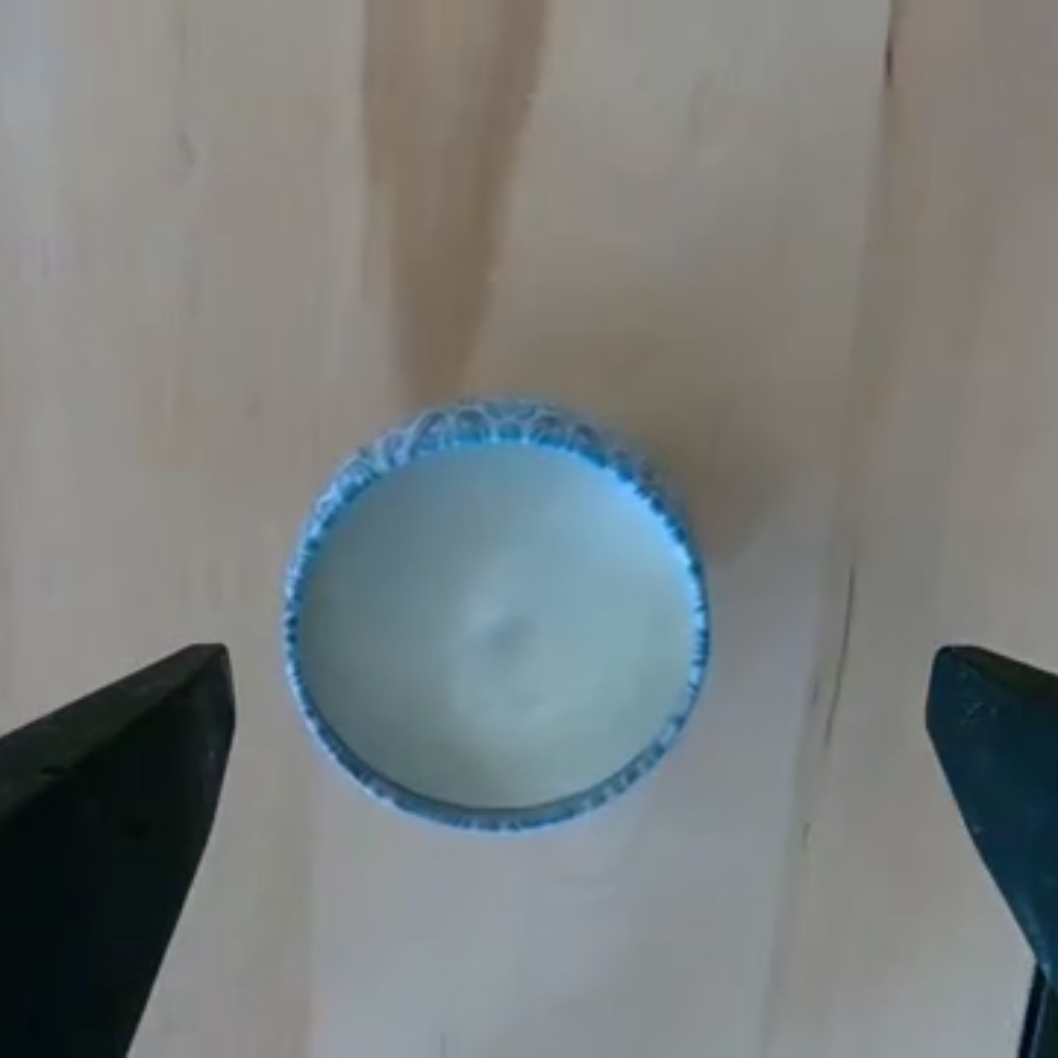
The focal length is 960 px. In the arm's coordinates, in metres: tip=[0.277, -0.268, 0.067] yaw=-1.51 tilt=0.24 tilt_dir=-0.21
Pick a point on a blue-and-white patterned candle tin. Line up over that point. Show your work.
Blue-and-white patterned candle tin: pixel (498, 612)
Spot straight below the gripper: (552, 648)
Offset right in the image ≈ -0.008 m
Offset up in the image ≈ 0.005 m
Image right, in the arm's axes = (cos(yaw), sin(yaw)) = (cos(-1.51), sin(-1.51)) = (0.061, -0.998)
Image up, in the arm's axes = (-sin(yaw), cos(yaw)) = (0.998, 0.061)
Move = offset right × image right + offset up × image up = -0.008 × (0.061, -0.998) + 0.005 × (0.998, 0.061) = (0.005, 0.008) m
New position = tip + move = (0.277, -0.268) + (0.005, 0.008) = (0.282, -0.260) m
Distance to move = √(0.005² + 0.008²) = 0.009 m
Lined up already (within 0.02 m)? 0.009 < 0.02, so yes
